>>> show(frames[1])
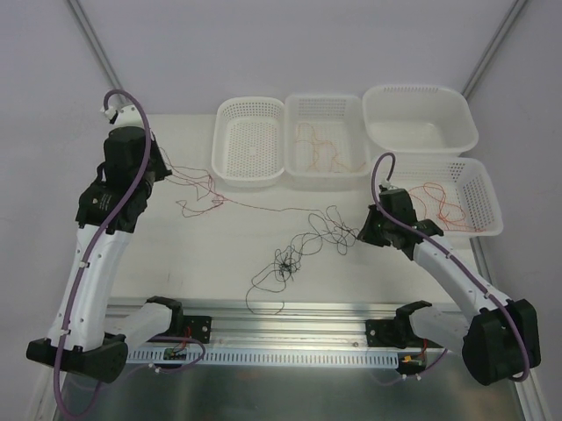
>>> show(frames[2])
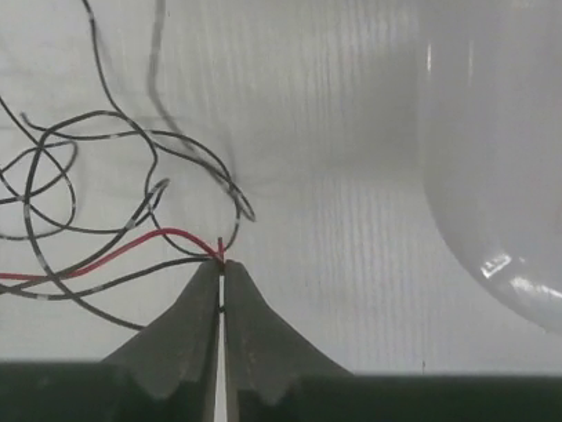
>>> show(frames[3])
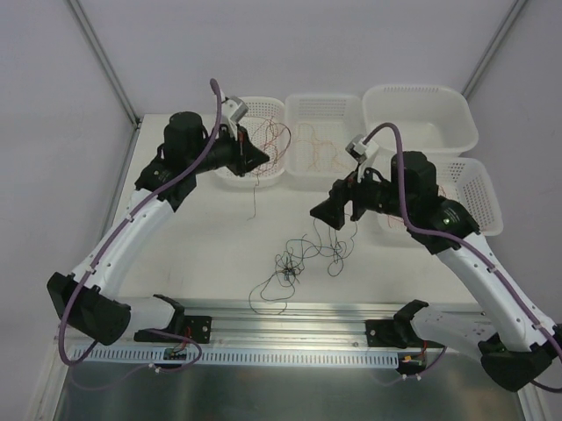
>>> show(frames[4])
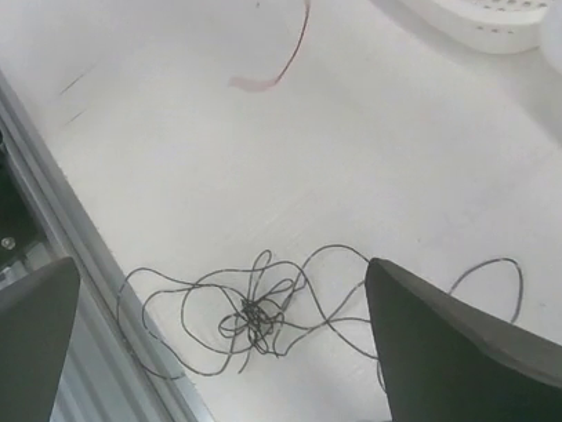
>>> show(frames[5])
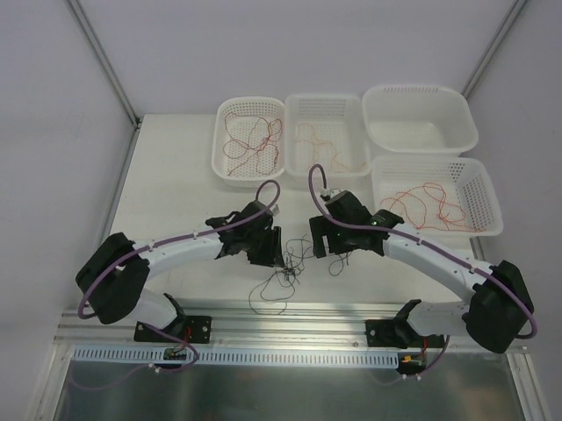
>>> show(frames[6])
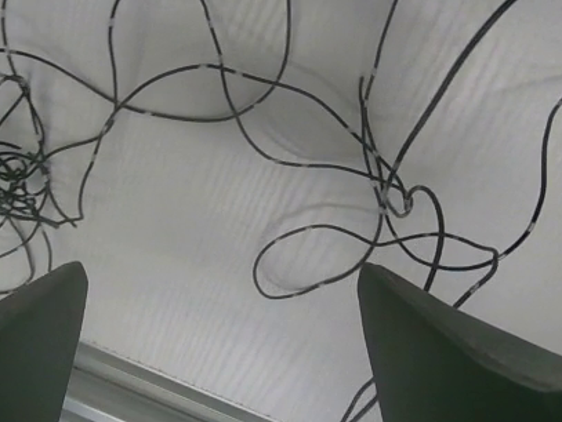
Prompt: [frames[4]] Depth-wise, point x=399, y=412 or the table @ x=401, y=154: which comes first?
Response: point x=399, y=412

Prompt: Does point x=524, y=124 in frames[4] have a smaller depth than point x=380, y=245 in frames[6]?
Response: No.

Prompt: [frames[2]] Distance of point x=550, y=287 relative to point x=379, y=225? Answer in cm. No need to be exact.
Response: 6

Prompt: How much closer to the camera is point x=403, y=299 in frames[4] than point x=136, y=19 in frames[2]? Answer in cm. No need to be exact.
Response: 9

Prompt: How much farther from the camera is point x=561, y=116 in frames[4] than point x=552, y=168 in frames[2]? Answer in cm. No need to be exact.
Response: 26

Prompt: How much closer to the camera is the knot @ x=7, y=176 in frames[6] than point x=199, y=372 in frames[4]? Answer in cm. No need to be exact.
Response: 22

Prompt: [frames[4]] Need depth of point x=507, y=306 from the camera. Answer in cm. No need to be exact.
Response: 42

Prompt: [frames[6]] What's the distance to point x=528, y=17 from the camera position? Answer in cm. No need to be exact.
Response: 19

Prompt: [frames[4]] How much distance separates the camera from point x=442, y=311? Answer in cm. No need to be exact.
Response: 11

